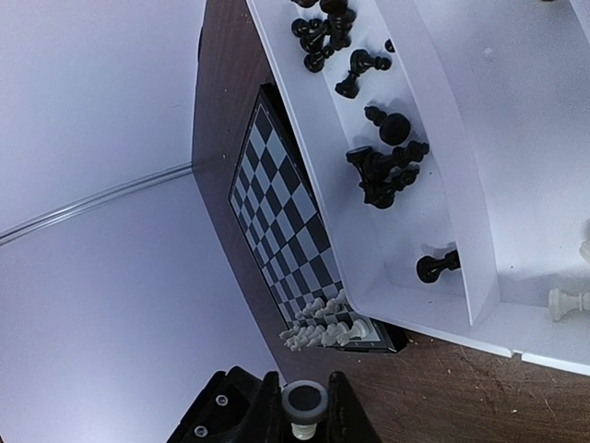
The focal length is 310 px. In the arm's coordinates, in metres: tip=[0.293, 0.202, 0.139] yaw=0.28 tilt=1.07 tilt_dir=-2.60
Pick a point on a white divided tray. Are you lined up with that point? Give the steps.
White divided tray: pixel (489, 80)
Spot straight below the gripper: (304, 386)
Error right in the picture ~ -0.036 m, ignoring height (the point only appears right of the landing spot because of the viewpoint)
Error up in the picture ~ 0.079 m
Picture right, in the arm's axes = (cos(yaw), sin(yaw)) = (cos(0.28), sin(0.28)) = (0.961, 0.276)
Picture up, in the arm's axes = (-sin(yaw), cos(yaw)) = (-0.276, 0.961)
Move = error right * picture right + error up * picture up = -0.036 * (0.961, 0.276) + 0.079 * (-0.276, 0.961) = (-0.056, 0.066) m
Goal = tip + move = (0.293, 0.202) + (-0.056, 0.066) = (0.237, 0.268) m
Distance to move = sqrt((-0.056)**2 + 0.066**2) = 0.087 m
Lined up (within 0.02 m)? 0.087 >= 0.02, so no
